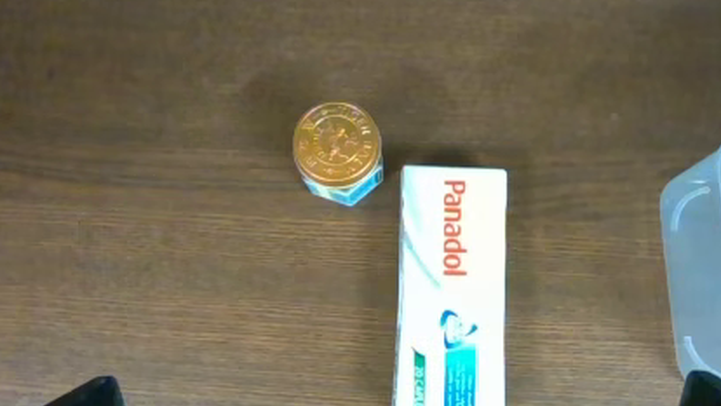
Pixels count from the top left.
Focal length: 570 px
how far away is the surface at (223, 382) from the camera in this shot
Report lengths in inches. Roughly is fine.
around 11 inches
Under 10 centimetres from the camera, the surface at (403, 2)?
no
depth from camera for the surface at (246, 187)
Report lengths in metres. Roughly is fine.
around 0.31 metres
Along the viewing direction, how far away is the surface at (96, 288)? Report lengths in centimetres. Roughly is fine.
around 30 centimetres
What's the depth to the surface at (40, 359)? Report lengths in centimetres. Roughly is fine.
around 29 centimetres
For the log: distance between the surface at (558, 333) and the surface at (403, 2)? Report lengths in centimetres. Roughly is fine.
around 20 centimetres
